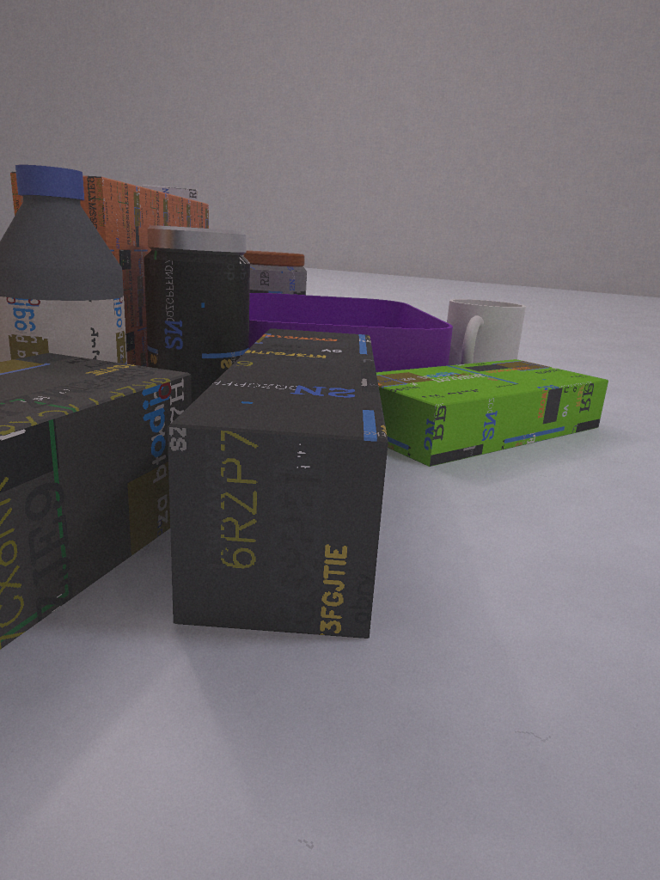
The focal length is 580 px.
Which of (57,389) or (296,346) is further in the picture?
(296,346)

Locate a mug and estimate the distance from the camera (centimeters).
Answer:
[491, 331], 52.5 centimeters

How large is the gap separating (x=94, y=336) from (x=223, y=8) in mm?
3574

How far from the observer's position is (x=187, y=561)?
18.3 centimetres

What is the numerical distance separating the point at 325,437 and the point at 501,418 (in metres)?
0.233

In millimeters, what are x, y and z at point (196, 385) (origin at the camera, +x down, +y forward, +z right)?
(-36, 382, -88)

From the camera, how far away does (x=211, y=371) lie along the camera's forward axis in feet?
1.254

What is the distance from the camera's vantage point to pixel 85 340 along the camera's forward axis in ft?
0.952

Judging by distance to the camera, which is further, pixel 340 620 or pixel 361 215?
pixel 361 215

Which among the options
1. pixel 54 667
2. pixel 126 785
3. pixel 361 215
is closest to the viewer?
pixel 126 785

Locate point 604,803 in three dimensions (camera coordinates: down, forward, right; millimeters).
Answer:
(86, 138, 65)

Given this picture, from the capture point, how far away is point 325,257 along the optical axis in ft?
10.242

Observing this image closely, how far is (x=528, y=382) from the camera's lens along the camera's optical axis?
40.9cm

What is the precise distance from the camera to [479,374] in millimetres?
428

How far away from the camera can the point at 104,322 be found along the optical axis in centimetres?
29.6

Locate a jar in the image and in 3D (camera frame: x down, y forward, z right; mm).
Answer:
[196,301], at (-87, 365, -84)

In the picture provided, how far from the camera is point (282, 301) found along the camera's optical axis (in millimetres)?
686

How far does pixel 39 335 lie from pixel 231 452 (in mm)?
166

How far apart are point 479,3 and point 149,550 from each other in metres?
3.014
